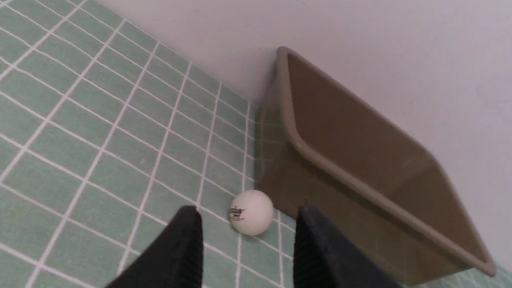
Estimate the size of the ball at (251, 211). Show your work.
Real span ~ 4.0 cm
Edge pixels: (251, 190), (251, 235)
Span in pixels = 235 - 190 = 45 px
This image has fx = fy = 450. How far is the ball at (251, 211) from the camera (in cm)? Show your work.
Distance from the camera = focal length * real span / span in pixels = 450 * 4.0 / 45 = 40.0 cm
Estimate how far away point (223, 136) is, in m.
0.51
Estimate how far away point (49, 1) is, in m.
0.48
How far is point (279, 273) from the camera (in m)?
0.41
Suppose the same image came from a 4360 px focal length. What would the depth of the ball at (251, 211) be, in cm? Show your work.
Distance from the camera = focal length * real span / span in pixels = 4360 * 4.0 / 45 = 387.6 cm
